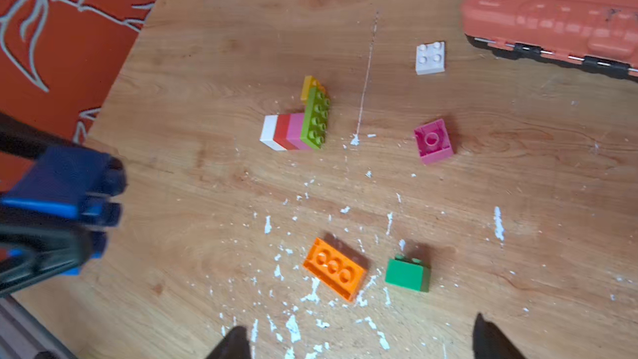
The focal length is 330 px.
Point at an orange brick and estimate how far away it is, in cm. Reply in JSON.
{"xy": [327, 263], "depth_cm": 34.0}
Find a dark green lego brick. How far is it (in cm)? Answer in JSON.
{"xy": [407, 274], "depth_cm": 28.6}
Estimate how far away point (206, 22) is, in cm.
60.7
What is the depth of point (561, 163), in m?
0.298
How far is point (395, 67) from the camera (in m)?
0.407
